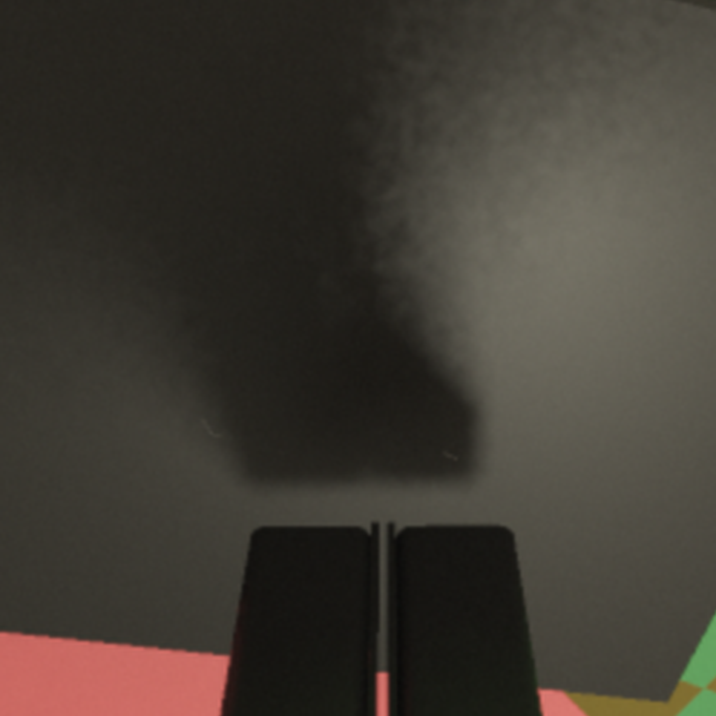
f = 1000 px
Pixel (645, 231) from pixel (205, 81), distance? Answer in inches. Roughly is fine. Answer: About 2in, straight-line.
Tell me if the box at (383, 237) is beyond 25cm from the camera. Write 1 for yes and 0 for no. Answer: 0
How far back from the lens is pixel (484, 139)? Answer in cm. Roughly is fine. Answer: Close to 10cm.
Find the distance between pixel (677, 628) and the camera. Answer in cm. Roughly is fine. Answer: Somewhere near 14cm.
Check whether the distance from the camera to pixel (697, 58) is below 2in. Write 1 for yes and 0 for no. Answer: 0
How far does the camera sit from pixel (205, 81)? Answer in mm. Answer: About 99mm from the camera.
